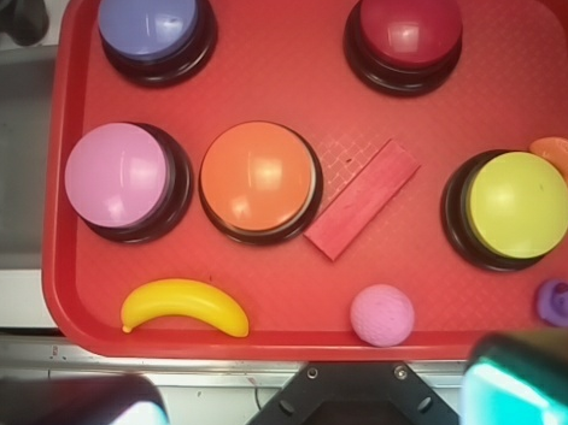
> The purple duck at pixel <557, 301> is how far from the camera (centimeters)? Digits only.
28.1
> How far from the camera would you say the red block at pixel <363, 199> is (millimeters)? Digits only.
279
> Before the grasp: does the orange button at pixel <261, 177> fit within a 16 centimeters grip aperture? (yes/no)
yes
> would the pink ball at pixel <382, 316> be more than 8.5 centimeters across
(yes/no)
no
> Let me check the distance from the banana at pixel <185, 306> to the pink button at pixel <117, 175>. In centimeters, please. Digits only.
9.5
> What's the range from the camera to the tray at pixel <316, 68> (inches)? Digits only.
11.7
